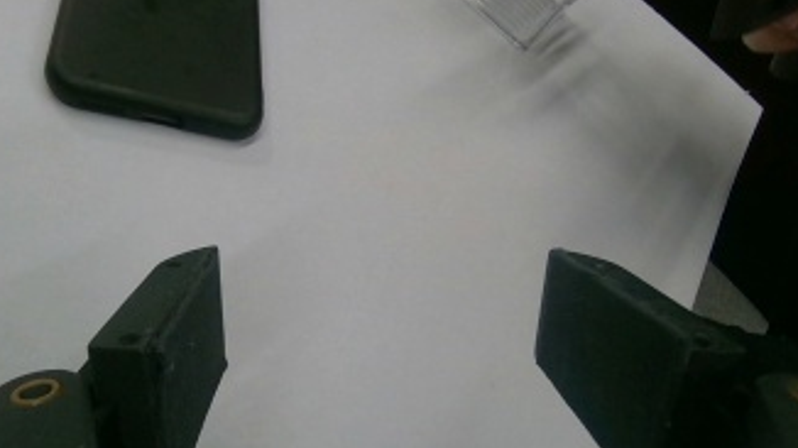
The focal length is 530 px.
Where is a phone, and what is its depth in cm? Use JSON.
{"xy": [152, 57], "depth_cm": 19.8}
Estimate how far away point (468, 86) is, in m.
0.293
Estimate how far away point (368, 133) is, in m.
0.242
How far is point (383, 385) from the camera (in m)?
0.185
